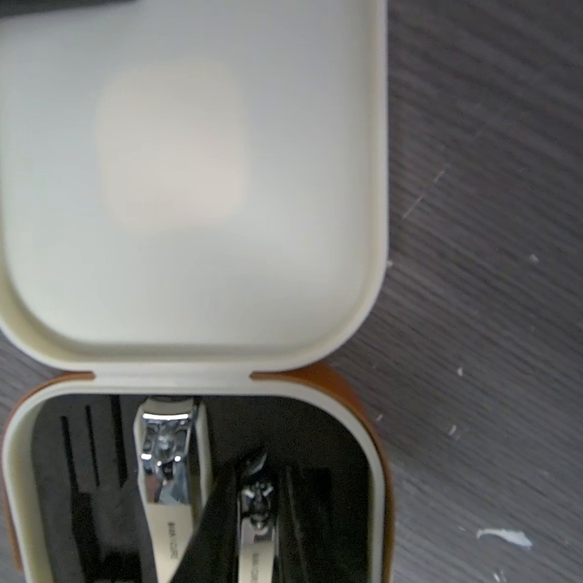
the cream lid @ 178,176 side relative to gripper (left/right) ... Left
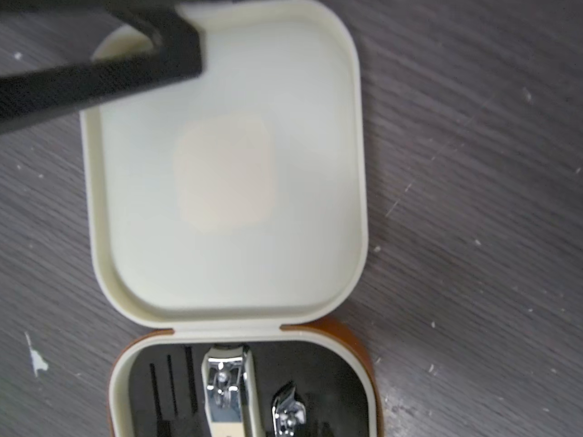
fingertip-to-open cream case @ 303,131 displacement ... Left 0.009 m, up 0.078 m and forward 0.059 m
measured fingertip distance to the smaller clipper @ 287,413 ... 0.033 m
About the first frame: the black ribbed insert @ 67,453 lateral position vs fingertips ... Left 0.061 m
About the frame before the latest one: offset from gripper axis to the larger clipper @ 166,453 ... Left 0.028 m and up 0.014 m
